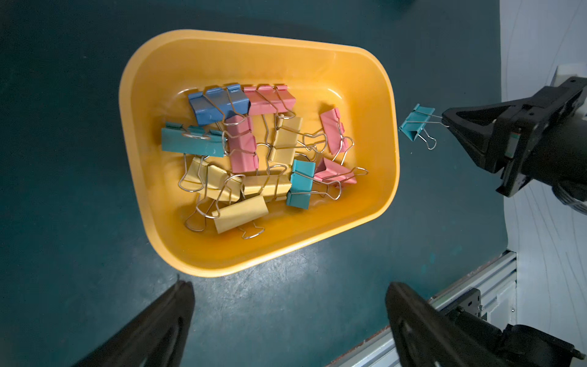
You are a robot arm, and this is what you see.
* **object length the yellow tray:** 24.0 cm
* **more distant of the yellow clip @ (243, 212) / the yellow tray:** the yellow tray
